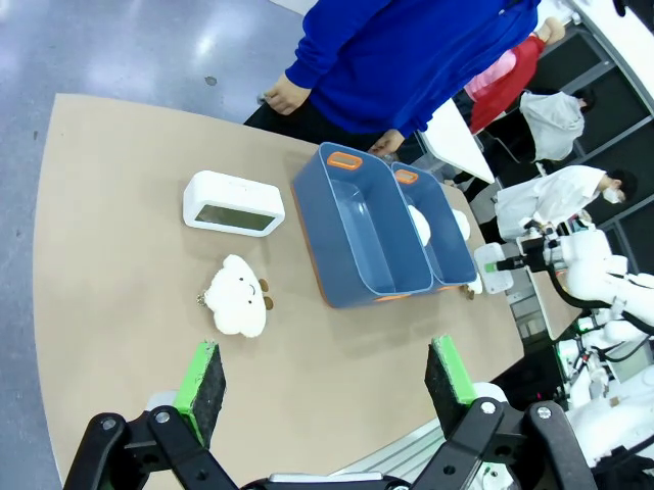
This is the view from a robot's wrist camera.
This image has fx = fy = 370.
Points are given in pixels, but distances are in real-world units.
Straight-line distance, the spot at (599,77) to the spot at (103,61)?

417.8 cm.

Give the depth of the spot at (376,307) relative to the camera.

66.5 cm.

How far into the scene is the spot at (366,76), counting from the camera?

74.8 cm.

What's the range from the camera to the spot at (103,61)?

147.2 cm.

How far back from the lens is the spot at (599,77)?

272.6 cm.

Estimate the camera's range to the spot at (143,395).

35.4 cm.

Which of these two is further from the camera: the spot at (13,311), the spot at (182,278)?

The spot at (13,311).

